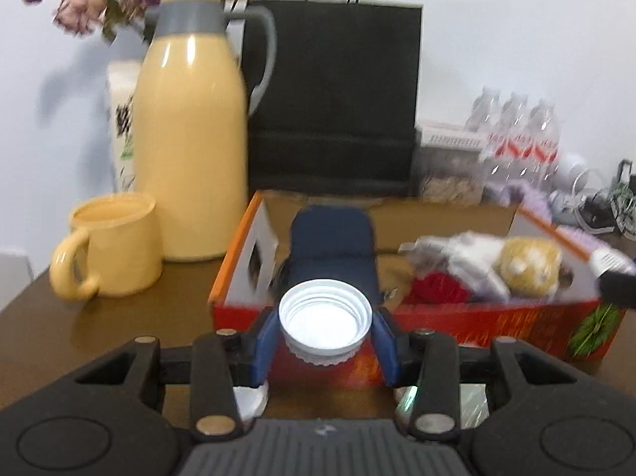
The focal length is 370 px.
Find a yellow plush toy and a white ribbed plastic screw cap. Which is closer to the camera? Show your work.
Yellow plush toy: at (532, 263), depth ≈ 29.3 cm
White ribbed plastic screw cap: at (325, 321), depth ≈ 13.4 cm
Comparison: 13.4 < 29.3
Closer: white ribbed plastic screw cap
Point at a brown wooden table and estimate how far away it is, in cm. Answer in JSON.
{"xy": [79, 341], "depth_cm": 25.4}
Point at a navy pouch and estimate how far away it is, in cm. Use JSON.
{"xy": [332, 248], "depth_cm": 29.9}
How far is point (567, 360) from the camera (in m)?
0.245
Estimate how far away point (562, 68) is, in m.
0.594
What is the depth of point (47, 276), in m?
0.337
